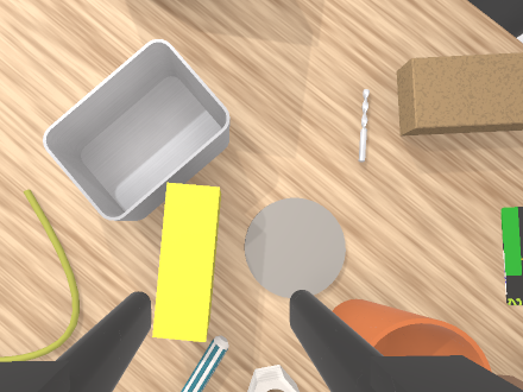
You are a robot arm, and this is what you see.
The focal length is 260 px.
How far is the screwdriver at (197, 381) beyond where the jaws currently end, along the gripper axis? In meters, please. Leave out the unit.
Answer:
0.081
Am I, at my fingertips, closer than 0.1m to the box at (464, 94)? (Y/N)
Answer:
N
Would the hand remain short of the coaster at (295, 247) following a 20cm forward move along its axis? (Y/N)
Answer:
N
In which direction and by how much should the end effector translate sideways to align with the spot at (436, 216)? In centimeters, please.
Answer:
right: 19.2
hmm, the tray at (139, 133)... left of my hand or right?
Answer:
left
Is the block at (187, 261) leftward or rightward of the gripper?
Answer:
left
